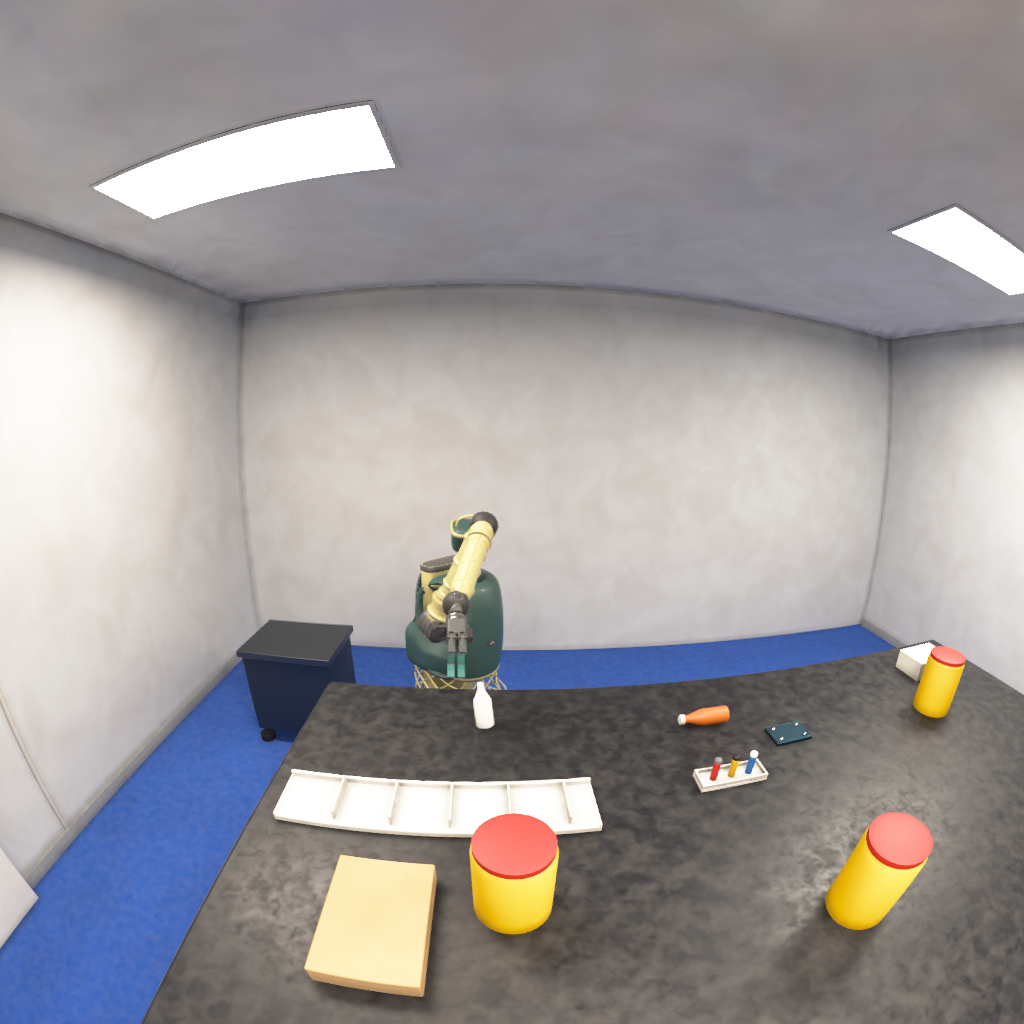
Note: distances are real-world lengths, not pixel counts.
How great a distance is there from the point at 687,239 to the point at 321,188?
1.934 m

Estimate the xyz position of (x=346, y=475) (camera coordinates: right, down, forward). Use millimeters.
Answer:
(-1323, -292, 3610)

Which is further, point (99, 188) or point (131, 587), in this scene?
point (131, 587)

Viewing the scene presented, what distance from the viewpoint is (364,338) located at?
3.410m

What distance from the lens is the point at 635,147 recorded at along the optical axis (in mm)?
1372

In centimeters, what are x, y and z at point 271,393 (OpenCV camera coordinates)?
(-198.2, -97.6, 346.3)

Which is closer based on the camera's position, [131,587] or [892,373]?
[131,587]

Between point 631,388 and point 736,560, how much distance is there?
1768mm

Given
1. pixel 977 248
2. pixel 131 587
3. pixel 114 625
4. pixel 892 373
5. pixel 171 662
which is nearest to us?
pixel 977 248

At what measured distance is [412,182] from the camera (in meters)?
1.697

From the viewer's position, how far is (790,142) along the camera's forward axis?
1.111 metres

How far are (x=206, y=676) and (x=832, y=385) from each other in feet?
19.113

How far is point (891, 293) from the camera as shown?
2.299 meters

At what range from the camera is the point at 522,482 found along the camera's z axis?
3658 mm

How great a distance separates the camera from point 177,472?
8.748 ft

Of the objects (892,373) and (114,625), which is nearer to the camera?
(114,625)

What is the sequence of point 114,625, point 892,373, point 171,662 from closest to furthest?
point 114,625 < point 171,662 < point 892,373

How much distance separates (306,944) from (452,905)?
331 mm

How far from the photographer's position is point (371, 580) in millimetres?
3779

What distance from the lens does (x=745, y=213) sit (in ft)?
5.827

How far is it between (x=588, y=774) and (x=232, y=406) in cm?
369.7

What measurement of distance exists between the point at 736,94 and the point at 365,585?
154.78 inches

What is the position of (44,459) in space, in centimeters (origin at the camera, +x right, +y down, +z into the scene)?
(-226.0, -25.4, 147.2)
